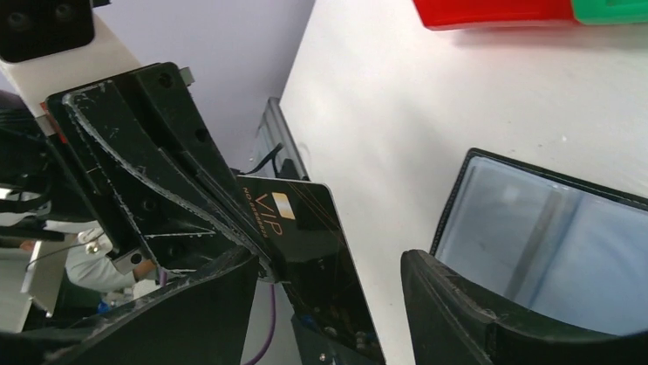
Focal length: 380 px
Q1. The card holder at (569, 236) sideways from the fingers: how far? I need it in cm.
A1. Right: 12.3 cm

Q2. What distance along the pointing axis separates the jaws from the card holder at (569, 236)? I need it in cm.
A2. 3.0 cm

